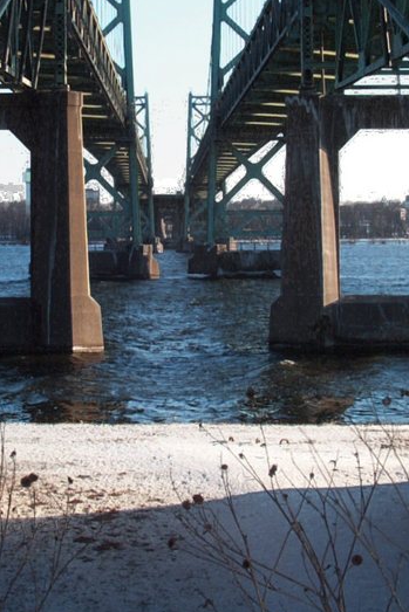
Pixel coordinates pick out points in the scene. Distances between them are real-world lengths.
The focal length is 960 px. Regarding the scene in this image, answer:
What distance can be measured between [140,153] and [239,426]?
180ft

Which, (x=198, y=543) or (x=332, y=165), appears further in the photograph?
(x=332, y=165)

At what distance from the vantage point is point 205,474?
7.48 m

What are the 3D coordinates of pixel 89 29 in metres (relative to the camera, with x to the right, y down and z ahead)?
(-4.14, -9.96, 33.72)

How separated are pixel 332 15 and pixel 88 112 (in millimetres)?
21343

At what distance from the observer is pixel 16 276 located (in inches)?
3114

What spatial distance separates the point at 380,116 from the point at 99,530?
20.5 m

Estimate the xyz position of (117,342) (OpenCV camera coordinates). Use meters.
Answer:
(-2.38, 0.97, 26.47)

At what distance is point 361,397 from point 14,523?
40.0 ft

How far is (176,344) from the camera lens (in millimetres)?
26251

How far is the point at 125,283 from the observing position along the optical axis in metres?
55.8

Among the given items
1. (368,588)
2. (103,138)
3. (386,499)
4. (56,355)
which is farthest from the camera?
(103,138)

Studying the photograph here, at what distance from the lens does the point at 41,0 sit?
26530mm

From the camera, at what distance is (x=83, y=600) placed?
5135mm

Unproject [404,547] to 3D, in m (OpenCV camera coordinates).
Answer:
(1.14, 1.37, 5.71)

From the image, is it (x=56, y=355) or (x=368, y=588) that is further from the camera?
(x=56, y=355)

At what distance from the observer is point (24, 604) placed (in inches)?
199

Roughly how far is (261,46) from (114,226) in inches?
1571

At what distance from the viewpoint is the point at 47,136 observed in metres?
24.2

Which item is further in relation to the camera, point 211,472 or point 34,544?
point 211,472

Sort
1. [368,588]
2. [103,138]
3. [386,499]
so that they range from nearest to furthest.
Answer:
1. [368,588]
2. [386,499]
3. [103,138]

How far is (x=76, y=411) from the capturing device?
54.0 feet

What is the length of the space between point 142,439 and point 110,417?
6.82m
